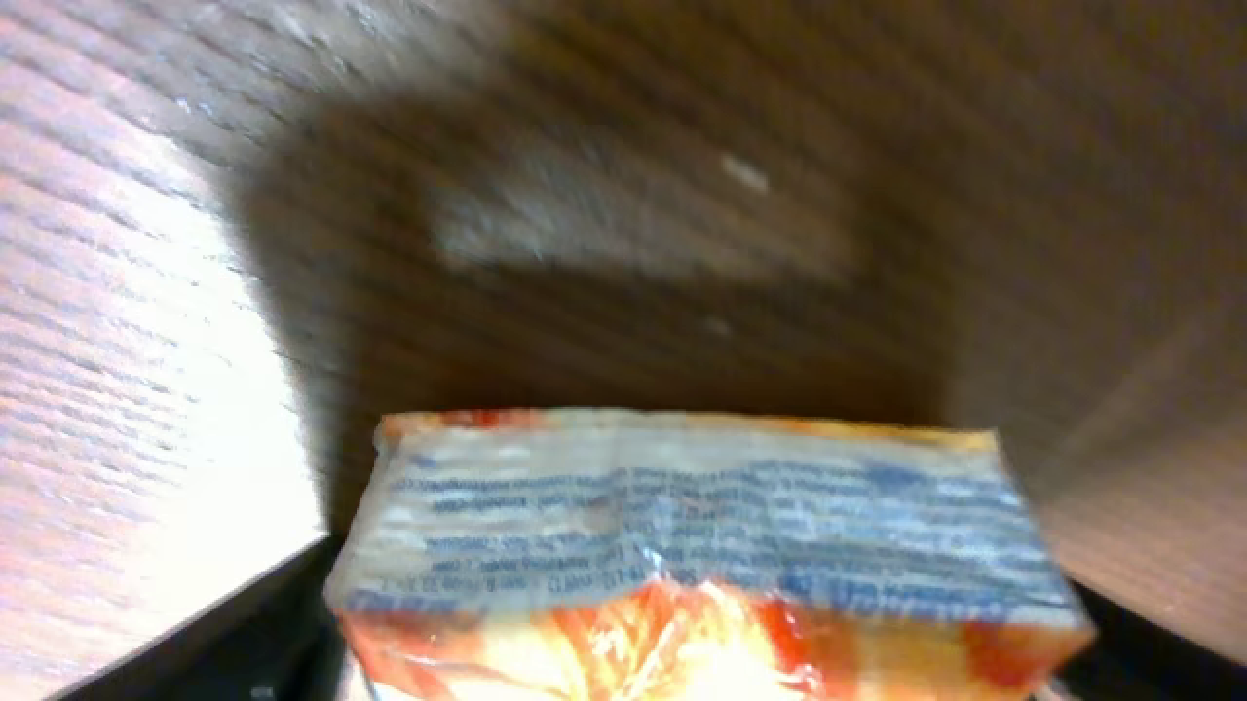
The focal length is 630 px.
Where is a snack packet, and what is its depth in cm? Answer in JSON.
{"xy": [604, 553], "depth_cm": 6.1}
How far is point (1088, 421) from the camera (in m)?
0.08
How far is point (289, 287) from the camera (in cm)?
6.7
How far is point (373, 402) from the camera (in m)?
0.08
